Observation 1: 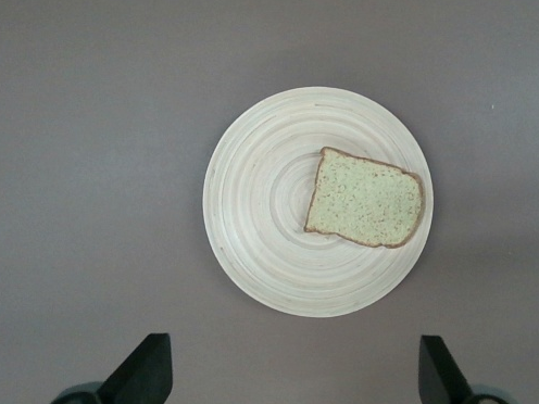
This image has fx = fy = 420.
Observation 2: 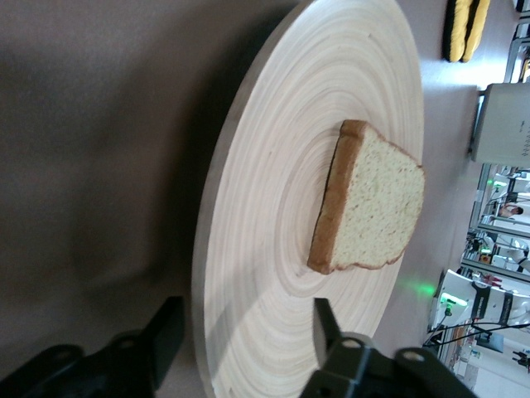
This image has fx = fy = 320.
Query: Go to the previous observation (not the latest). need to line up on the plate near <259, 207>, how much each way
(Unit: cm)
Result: Left 7.6 centimetres, up 1.7 centimetres
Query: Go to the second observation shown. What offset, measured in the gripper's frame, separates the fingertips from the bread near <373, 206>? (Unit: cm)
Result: Right 9.6 centimetres, up 5.0 centimetres, forward 10.1 centimetres
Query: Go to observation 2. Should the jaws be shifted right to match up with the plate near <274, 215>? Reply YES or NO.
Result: YES
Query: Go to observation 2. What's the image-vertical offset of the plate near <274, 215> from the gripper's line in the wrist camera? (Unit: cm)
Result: Up 5.1 centimetres
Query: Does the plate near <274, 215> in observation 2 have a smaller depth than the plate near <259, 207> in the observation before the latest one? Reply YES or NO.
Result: YES
